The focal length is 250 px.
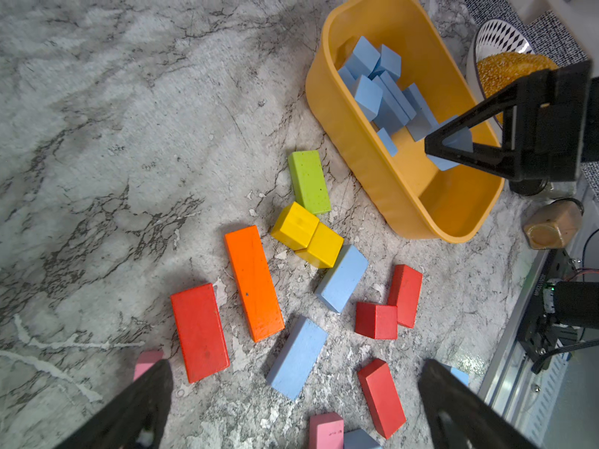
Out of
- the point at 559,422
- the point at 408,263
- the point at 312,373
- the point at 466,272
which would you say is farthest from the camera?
the point at 559,422

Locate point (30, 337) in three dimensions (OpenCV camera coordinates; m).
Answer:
(-0.173, 0.068, 0.155)

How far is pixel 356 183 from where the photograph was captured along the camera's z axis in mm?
283

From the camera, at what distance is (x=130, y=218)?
0.19 metres

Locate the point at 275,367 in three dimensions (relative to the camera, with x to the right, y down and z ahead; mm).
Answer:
(-20, 112, 209)

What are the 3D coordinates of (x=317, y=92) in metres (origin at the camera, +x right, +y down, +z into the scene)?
(0.017, -0.117, 0.241)

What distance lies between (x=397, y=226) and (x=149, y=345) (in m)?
0.25

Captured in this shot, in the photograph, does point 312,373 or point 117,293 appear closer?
point 117,293

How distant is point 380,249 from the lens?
0.935 feet

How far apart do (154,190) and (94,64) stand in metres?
0.10

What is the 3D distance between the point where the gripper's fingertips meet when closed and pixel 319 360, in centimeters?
15.8

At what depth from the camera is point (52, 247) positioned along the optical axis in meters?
0.17

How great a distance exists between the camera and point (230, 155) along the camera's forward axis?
22.7 centimetres

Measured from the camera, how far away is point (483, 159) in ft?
0.66

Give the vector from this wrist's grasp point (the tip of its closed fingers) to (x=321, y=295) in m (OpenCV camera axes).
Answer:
(0.023, 0.010, 0.138)

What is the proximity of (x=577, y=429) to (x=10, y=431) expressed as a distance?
682 mm

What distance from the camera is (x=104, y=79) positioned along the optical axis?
0.634 feet

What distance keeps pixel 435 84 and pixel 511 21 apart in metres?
0.34

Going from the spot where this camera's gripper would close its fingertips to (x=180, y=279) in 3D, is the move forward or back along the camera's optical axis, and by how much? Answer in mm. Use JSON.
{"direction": "forward", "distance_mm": 101}

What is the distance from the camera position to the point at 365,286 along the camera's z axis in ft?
0.88

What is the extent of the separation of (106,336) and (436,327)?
328 mm

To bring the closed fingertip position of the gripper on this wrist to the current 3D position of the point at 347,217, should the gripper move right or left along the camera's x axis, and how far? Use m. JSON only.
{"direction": "right", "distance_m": 0.054}

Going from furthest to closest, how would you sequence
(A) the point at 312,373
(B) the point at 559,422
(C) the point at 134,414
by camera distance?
(B) the point at 559,422, (A) the point at 312,373, (C) the point at 134,414

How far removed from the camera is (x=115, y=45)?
0.20 meters

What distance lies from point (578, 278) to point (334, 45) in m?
0.51

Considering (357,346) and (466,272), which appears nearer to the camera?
(357,346)
